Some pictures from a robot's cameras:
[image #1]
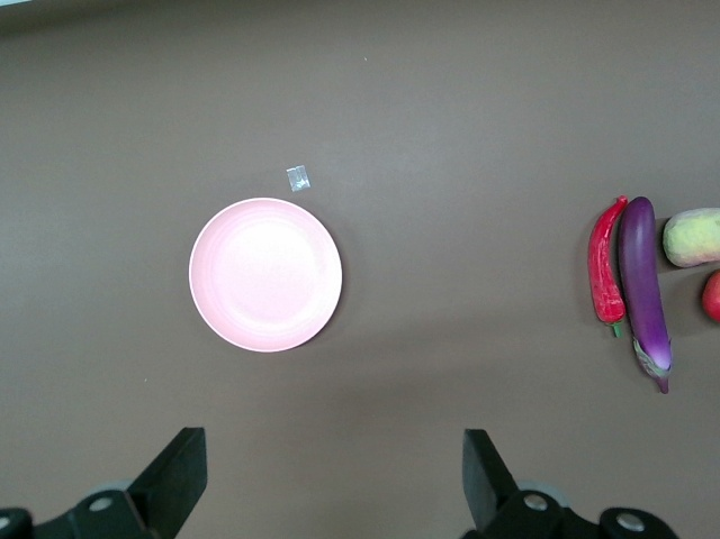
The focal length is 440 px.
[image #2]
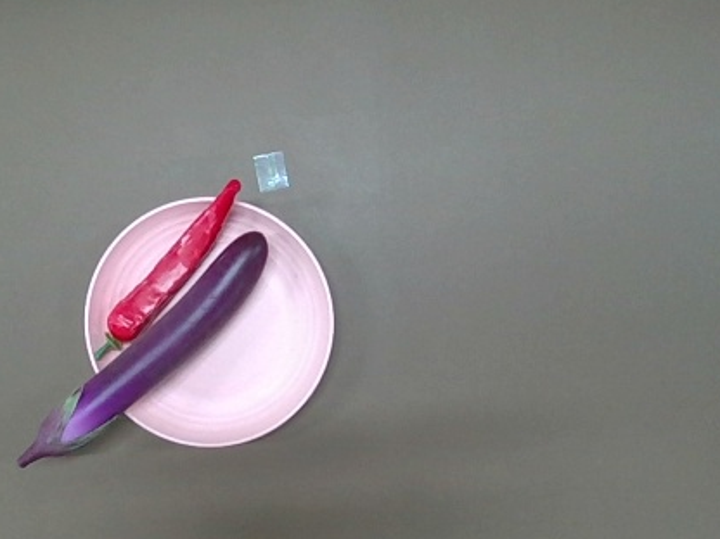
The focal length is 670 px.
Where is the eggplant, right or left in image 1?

right

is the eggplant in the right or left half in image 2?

left

